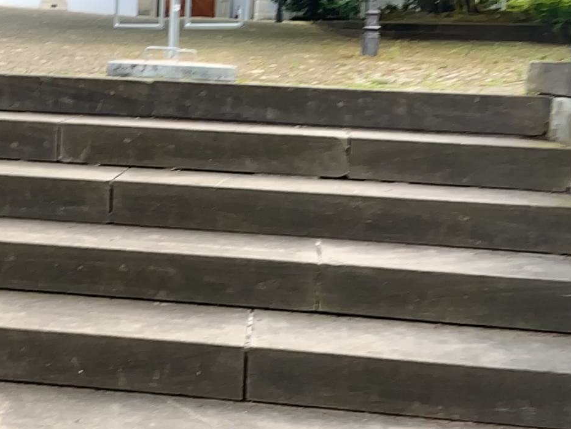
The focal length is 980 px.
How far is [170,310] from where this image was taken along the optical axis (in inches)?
105

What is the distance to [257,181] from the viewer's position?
10.7 feet

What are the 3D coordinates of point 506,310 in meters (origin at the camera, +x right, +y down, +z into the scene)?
(0.58, 0.25, 2.70)

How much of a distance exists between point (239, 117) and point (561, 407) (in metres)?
1.61

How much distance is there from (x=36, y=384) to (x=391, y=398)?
86 centimetres

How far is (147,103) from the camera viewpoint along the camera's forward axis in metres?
3.63

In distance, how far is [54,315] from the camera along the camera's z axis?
262cm

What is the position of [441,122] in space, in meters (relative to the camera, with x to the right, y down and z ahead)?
(0.54, -0.32, 3.51)

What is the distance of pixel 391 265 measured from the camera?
2.86 m

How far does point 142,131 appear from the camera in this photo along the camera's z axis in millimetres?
3491

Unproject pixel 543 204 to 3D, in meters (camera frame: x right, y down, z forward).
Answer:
(0.79, -0.03, 3.18)

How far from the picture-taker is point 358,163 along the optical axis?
336 centimetres

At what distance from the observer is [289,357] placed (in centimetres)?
248

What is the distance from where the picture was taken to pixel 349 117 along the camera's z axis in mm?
3527
